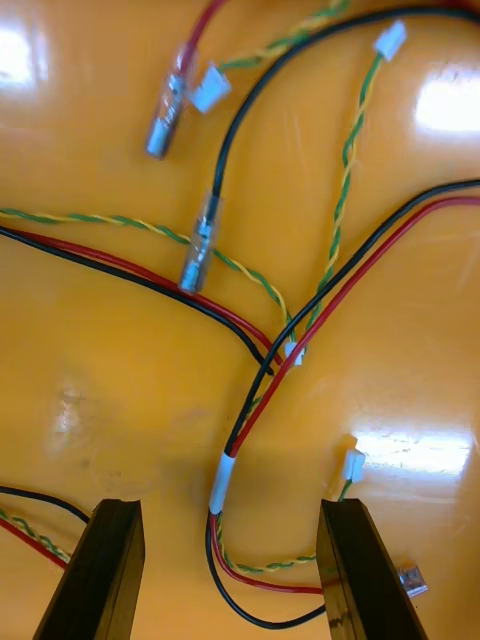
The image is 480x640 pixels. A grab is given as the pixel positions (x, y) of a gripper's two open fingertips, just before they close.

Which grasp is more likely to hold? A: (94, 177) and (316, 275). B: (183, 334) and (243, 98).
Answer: A

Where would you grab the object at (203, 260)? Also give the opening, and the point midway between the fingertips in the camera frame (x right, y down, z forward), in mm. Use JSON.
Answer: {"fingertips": [[152, 186], [273, 221]], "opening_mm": 29, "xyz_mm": [-4, -27, 91]}

